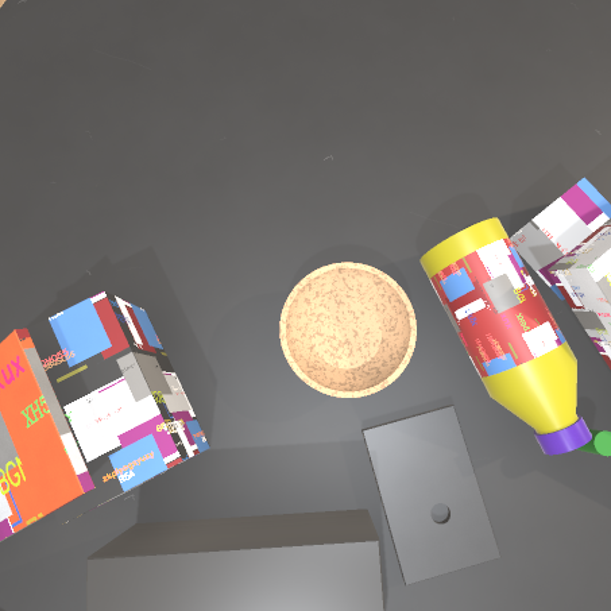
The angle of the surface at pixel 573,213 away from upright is 90 degrees.
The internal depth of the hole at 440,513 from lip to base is 0.2 inches.
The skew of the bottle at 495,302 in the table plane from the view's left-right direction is 65 degrees.
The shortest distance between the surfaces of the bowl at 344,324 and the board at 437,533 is 1.1 inches.
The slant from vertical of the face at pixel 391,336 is 43 degrees.
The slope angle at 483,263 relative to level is 10 degrees.
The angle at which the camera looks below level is 79 degrees.
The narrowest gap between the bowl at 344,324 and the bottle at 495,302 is 0.8 inches.
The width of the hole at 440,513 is 0.5 inches.
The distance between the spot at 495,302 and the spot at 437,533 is 6.1 inches.
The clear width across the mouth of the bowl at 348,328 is 3.2 inches.
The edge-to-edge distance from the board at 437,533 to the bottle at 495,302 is 1.0 inches.
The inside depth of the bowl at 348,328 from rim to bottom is 0.9 inches.
